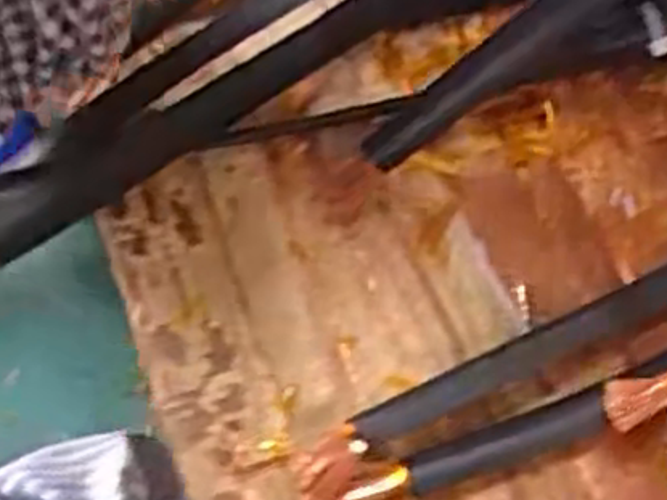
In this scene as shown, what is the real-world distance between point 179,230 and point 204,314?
0.126 ft

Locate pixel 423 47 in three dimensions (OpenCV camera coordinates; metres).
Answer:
(0.039, -0.087, 0.474)

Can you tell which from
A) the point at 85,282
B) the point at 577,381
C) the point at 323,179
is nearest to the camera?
the point at 577,381

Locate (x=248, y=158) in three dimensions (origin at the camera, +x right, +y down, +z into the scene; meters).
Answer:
(-0.032, -0.036, 0.441)

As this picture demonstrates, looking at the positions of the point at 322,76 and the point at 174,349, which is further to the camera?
the point at 322,76

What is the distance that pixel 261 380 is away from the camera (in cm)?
39.5

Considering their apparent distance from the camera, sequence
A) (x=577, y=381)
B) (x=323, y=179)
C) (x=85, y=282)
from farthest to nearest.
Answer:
1. (x=85, y=282)
2. (x=323, y=179)
3. (x=577, y=381)

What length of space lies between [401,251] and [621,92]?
12.6 cm

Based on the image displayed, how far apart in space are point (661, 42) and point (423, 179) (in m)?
0.110

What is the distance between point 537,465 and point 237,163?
0.542 ft

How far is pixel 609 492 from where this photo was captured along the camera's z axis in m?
0.369

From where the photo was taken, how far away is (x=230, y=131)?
1.441 feet

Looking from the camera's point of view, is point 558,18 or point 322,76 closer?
point 558,18

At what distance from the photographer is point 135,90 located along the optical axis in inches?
17.60

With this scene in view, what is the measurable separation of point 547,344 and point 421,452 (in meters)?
0.060

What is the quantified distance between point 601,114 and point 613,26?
4.0cm

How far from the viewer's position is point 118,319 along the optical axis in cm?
123.9

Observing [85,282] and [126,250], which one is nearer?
[126,250]

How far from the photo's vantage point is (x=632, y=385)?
0.363 meters

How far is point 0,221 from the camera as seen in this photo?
0.401m

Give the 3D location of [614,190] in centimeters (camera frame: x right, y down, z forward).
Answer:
(11.2, -2.4, 43.2)

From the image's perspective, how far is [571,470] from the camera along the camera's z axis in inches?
14.68

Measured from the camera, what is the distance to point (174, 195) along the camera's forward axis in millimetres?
434
